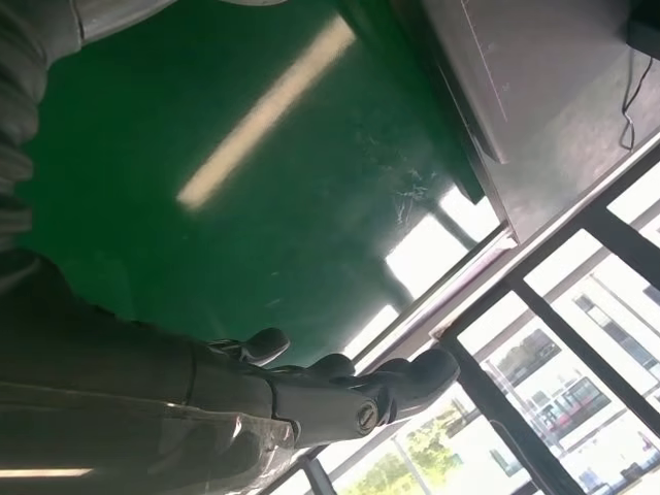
From the spot at pixel (530, 322), how far is the spot at pixel (611, 161)? Use centimeters. Roughly is fine.
Approximately 183 centimeters.

How much more distant from the viewpoint is the spot at pixel (628, 246) than the spot at pixel (516, 125)? Use centimeters. Roughly is fine.
Approximately 170 centimeters.

I want to know how far the spot at pixel (611, 161) is from the camera. Use centimeters. Roughly is fine.
Approximately 64 centimeters.

Can you tell how far the spot at pixel (530, 322) is from the camera? Use centimeters. Roughly is fine.
Approximately 228 centimeters.

So how far away from us is the spot at pixel (509, 66) in this picture? Use centimeters. Roughly is fine.
Approximately 34 centimeters.

Next, the distance between the spot at pixel (516, 125) and the spot at pixel (500, 297). Use centimeters. Roughly is fine.
Approximately 213 centimeters.

